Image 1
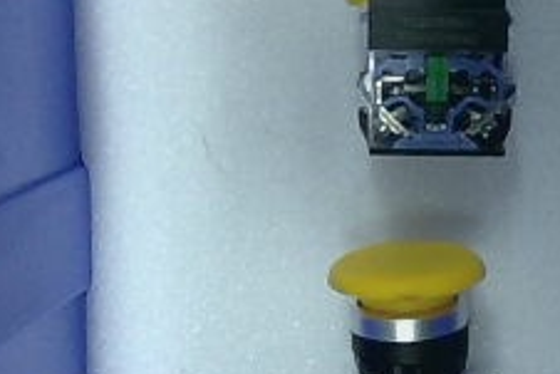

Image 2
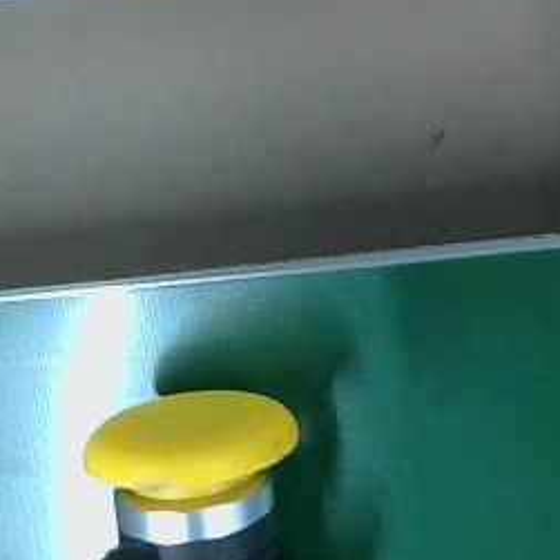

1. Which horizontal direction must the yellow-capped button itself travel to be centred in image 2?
right
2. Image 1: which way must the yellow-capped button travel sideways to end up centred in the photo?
left
